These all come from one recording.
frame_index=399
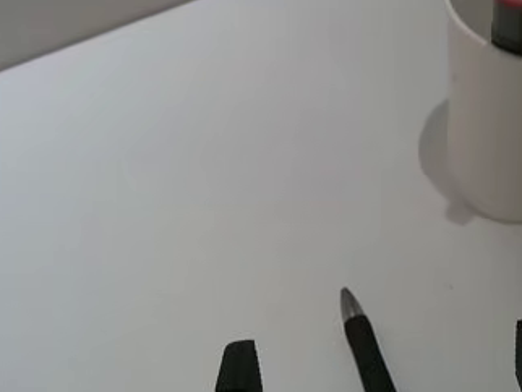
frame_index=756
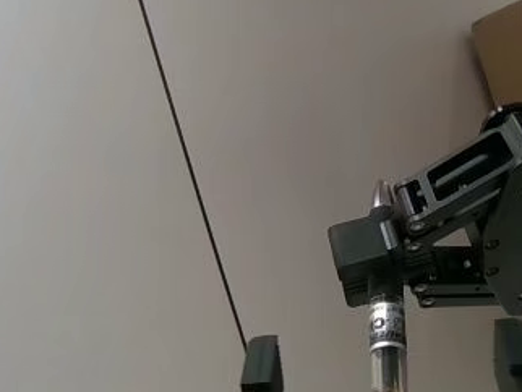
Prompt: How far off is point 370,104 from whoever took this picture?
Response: 762 millimeters

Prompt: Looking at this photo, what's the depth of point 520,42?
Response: 885 millimeters

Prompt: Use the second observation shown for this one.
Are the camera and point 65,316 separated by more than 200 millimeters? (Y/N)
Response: Y

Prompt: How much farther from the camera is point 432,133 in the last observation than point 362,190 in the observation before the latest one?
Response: 485 millimeters

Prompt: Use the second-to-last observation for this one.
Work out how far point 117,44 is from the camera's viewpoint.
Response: 422 millimeters

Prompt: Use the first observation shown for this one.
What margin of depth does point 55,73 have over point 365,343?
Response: 114 millimeters

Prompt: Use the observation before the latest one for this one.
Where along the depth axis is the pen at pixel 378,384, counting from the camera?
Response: 284 millimeters

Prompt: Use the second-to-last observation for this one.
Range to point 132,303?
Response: 325 millimeters

